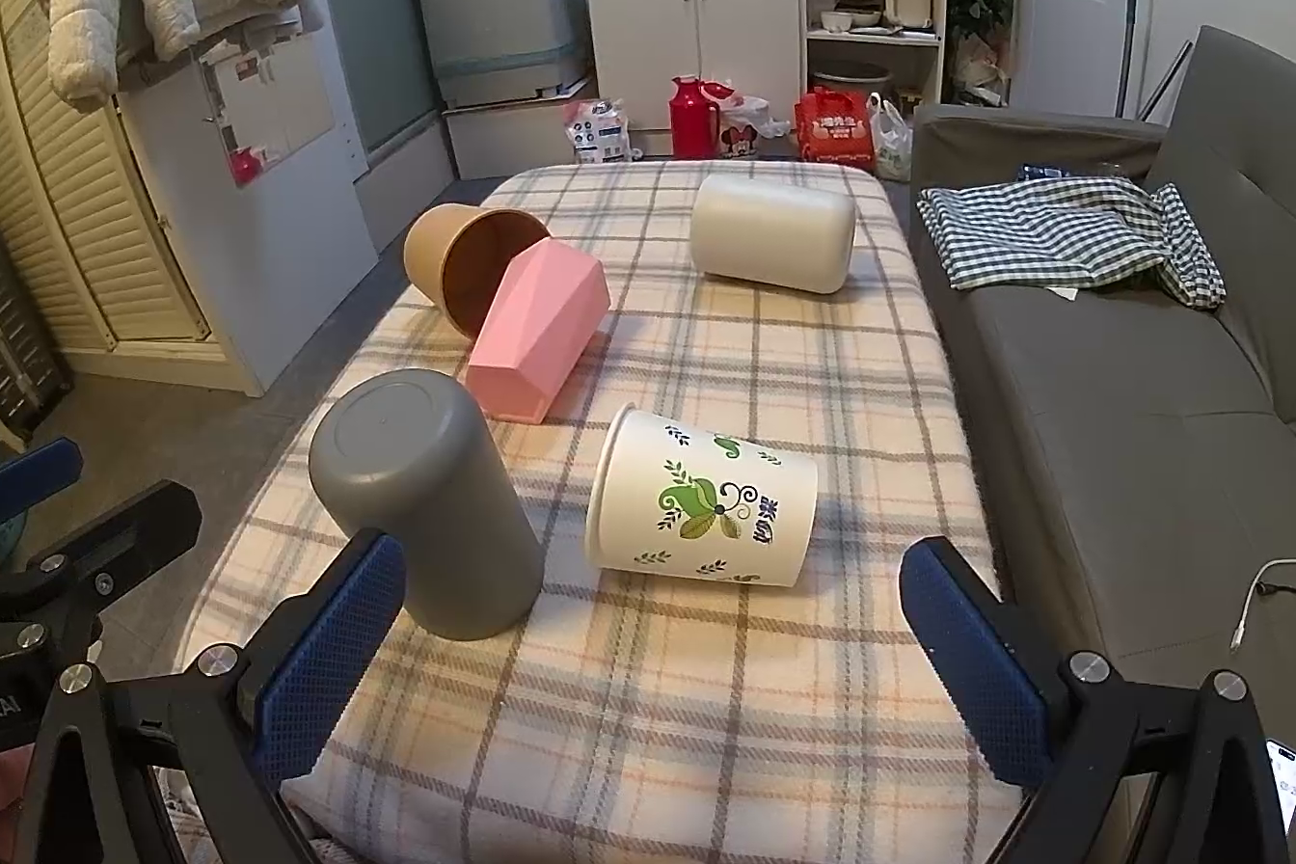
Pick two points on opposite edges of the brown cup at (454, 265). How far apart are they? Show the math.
Physical span ≈ 6.9 cm
Edges: (431, 299), (496, 208)
Span in the image = √((496 − 431)² + (299 − 208)²) = 112 px
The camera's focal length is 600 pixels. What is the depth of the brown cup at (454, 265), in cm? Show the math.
Depth = focal length × physical span ÷ span in the image = 600 × 6.9 ÷ 112 = 37.0 cm
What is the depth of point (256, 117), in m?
1.06
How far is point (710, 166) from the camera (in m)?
0.59
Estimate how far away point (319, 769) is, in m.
0.17
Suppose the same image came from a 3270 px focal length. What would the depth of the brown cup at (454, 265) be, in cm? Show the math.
Depth = focal length × physical span ÷ span in the image = 3270 × 6.9 ÷ 112 = 201.5 cm
